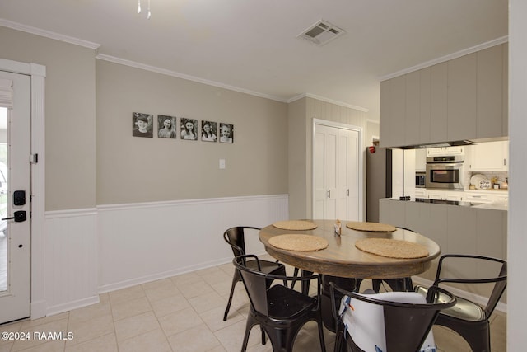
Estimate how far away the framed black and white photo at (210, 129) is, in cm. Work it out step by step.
Edges: (209, 121), (209, 141)
Actual size ≈ 28.4 cm
Size in the image = 141 - 121 = 20 px
Focal length ≈ 250 px
Depth = focal length · actual size / size in the image = 250 · 28.4 / 20 = 355.0 cm
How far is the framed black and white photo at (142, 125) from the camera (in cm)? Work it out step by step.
Edges: (142, 113), (142, 137)
Actual size ≈ 28.5 cm
Size in the image = 137 - 113 = 24 px
Depth = focal length · actual size / size in the image = 250 · 28.5 / 24 = 296.9 cm
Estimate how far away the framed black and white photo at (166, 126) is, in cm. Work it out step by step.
Edges: (166, 115), (166, 138)
Actual size ≈ 28.5 cm
Size in the image = 138 - 115 = 23 px
Depth = focal length · actual size / size in the image = 250 · 28.5 / 23 = 309.8 cm
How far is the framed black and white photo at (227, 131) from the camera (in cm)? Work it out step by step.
Edges: (226, 123), (226, 143)
Actual size ≈ 28.8 cm
Size in the image = 143 - 123 = 20 px
Depth = focal length · actual size / size in the image = 250 · 28.8 / 20 = 360.0 cm
